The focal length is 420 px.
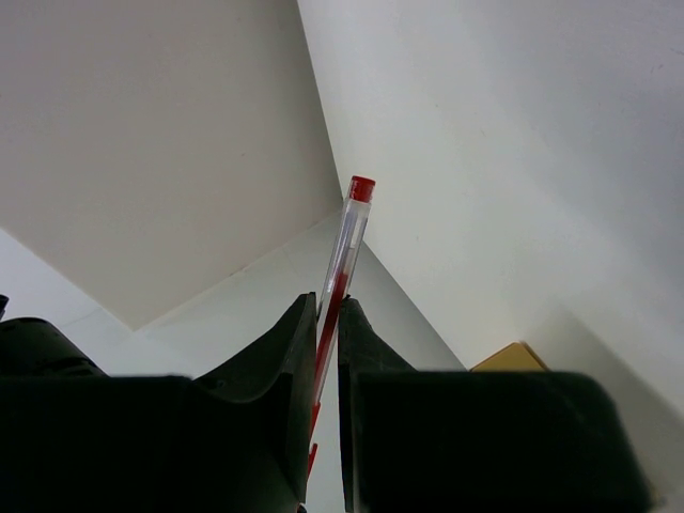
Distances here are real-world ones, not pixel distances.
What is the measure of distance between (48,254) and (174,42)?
43.0 centimetres

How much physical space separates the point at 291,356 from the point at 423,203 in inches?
18.07

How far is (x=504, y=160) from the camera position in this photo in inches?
13.40

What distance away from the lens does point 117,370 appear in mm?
897

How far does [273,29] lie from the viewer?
687mm

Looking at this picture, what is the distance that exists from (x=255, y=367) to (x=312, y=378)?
0.06 m

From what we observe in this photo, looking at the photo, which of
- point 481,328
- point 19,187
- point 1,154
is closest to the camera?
point 481,328

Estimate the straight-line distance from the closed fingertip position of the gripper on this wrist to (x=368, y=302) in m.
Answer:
0.74

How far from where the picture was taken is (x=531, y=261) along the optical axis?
378 millimetres

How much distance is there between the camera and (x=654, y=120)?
21.4 centimetres

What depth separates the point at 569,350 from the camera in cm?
39.4

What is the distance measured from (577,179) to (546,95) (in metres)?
0.06

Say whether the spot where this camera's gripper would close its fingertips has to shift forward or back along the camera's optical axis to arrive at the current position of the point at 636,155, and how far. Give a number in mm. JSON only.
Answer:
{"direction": "forward", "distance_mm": 84}

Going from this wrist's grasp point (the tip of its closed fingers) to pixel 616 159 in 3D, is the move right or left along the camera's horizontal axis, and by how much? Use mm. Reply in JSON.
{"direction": "right", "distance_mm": 167}

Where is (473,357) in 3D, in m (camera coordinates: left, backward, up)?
(-0.198, -0.646, -0.156)

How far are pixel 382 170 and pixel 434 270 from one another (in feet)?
0.54

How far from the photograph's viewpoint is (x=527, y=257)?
1.248ft

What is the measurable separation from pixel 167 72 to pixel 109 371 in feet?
2.08

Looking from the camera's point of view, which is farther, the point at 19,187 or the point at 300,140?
the point at 300,140

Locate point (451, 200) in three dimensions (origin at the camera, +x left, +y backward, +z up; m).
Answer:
(-0.116, -0.459, 0.062)

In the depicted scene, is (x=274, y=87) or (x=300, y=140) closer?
(x=274, y=87)

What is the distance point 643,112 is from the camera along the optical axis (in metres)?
0.22

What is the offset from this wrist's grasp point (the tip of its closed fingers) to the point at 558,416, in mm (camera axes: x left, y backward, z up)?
(-23, 118, 6)

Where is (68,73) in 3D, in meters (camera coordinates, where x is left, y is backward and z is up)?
(0.389, -0.582, 0.258)

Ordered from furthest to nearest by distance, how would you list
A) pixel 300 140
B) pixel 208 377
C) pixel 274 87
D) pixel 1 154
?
pixel 300 140, pixel 274 87, pixel 1 154, pixel 208 377

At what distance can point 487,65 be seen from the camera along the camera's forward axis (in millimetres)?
304

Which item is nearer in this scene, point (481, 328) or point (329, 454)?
point (481, 328)
